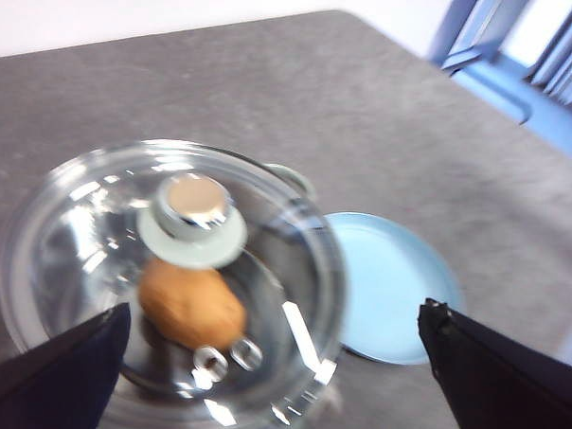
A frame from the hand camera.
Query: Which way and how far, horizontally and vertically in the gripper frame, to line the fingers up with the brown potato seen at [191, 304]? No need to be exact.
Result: 0.07 m left / 0.10 m down
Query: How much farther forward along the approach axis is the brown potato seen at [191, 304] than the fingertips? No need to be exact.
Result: About 0.18 m
